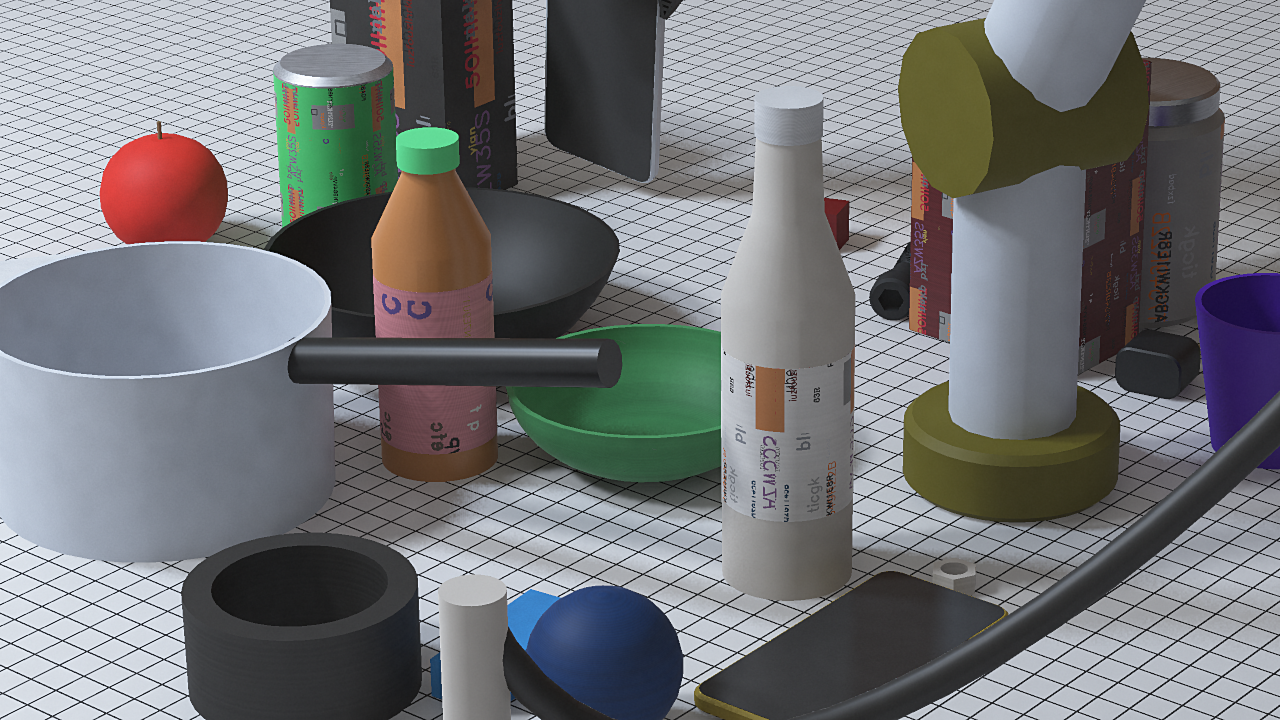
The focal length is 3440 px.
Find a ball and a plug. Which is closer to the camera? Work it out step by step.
Ball: pixel (610, 652), depth ~ 140.7 cm
Plug: pixel (1157, 364), depth ~ 175.4 cm
Compare the depths: 140.7 < 175.4
Answer: ball
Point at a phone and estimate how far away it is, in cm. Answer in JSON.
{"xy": [847, 649], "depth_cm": 150.2}
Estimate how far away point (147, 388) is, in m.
1.568
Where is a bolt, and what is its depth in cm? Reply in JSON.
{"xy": [893, 290], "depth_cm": 185.8}
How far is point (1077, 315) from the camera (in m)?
1.632
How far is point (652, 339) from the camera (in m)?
1.753
